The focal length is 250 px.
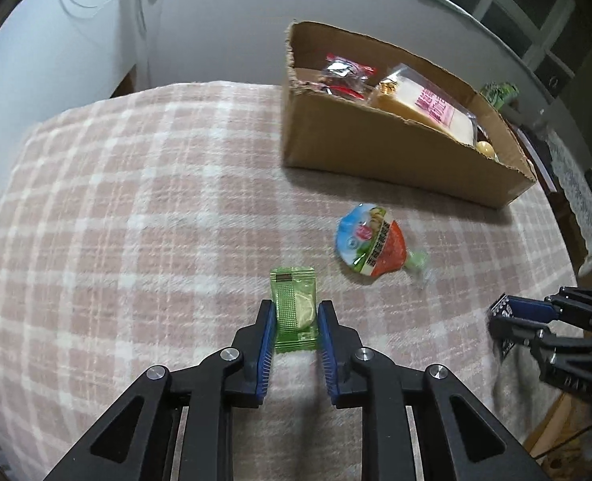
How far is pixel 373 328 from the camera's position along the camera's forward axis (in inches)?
5.20

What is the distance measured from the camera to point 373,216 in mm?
140

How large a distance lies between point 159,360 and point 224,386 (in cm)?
6.3

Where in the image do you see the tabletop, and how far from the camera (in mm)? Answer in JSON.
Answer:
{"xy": [142, 202], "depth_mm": 137}

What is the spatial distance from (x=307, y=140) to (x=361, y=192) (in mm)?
57

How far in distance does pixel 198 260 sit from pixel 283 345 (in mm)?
66

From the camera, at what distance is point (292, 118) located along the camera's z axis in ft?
0.419

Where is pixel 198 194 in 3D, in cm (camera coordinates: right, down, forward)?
(-6.2, -3.0, 14.6)

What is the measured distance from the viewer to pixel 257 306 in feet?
0.414

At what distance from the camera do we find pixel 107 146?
14.8 cm

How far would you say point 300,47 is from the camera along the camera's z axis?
0.672 feet

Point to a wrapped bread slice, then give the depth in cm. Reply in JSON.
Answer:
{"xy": [425, 105], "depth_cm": 18.2}

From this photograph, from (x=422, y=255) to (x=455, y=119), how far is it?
0.495ft

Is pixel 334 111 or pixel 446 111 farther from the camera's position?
pixel 446 111

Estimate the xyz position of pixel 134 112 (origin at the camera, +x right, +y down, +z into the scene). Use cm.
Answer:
(-14.8, -11.8, 16.7)

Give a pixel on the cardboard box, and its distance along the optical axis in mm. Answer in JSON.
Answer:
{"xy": [381, 154], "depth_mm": 149}

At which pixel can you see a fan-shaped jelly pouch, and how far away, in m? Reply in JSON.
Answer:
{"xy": [369, 244], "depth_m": 0.134}

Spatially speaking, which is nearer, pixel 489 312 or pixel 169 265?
pixel 169 265

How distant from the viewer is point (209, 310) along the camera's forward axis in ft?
0.394

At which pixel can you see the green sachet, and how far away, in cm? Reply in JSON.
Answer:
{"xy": [295, 306], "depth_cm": 12.4}

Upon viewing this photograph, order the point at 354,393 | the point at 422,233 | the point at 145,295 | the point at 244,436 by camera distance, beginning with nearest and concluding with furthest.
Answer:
the point at 354,393 → the point at 244,436 → the point at 145,295 → the point at 422,233

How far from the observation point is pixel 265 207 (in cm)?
15.1
